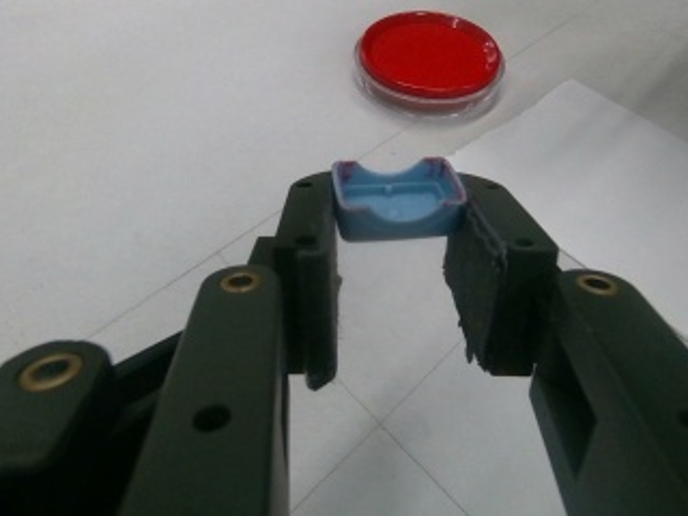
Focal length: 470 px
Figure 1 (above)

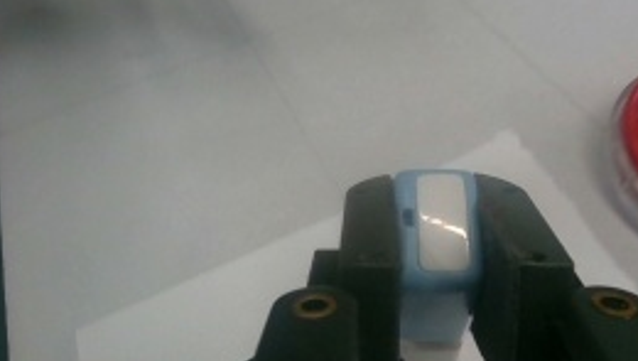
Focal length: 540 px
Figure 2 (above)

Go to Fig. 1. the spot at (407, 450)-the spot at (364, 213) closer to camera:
The spot at (364, 213).
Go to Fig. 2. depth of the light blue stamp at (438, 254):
7.8 centimetres.
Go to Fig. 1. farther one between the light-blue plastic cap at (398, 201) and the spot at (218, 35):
The spot at (218, 35).
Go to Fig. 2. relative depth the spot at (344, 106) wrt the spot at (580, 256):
5.6 centimetres.
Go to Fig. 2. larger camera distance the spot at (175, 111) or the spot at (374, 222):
The spot at (175, 111).
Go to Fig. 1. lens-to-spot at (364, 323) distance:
17.2 centimetres.
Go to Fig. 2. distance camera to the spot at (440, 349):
10.0 centimetres.
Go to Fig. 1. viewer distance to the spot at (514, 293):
6.6 centimetres.
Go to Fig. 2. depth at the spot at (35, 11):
28.2 centimetres.
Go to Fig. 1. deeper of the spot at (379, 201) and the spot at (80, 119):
The spot at (80, 119).
